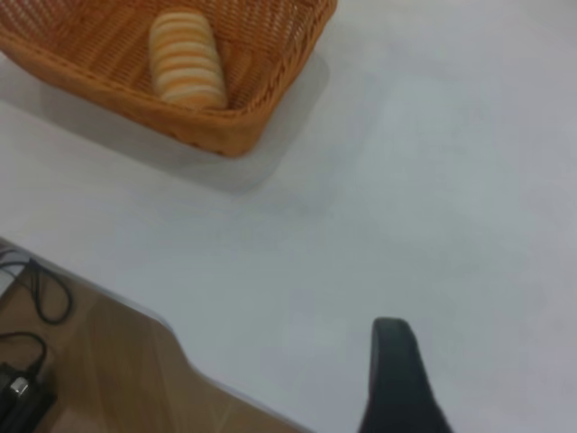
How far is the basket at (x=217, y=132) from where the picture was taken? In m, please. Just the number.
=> 0.438
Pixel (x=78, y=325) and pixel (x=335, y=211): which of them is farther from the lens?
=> pixel (x=78, y=325)
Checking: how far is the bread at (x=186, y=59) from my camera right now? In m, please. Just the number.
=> 0.501
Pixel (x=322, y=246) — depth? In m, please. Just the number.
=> 0.472
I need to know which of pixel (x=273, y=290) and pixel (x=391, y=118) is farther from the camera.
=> pixel (x=391, y=118)
